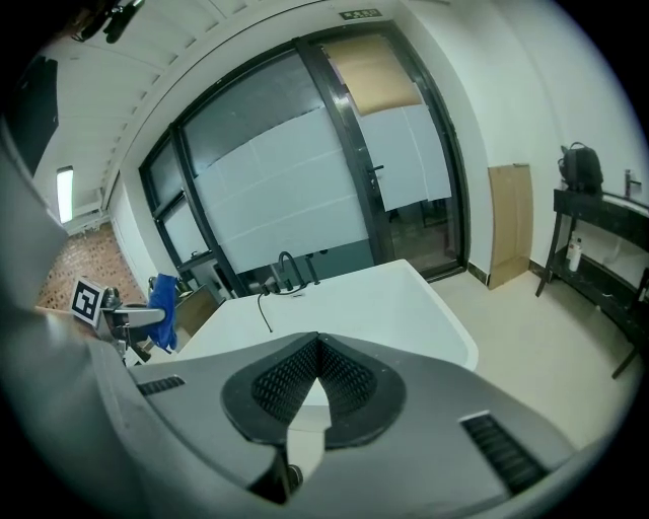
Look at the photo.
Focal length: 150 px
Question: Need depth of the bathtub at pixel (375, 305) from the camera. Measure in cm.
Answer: It's 89.4cm away.

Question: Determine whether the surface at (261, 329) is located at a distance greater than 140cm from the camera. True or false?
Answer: False.

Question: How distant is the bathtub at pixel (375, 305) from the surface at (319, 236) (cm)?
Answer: My estimate is 73.8cm.

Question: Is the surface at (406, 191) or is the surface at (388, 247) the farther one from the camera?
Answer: The surface at (388, 247), it's more distant.

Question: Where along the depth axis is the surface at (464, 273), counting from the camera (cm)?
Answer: Roughly 121.2cm.

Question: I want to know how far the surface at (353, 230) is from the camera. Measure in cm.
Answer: Estimated at 127.5cm.

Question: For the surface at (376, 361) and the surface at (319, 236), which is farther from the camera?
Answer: The surface at (319, 236) is more distant.

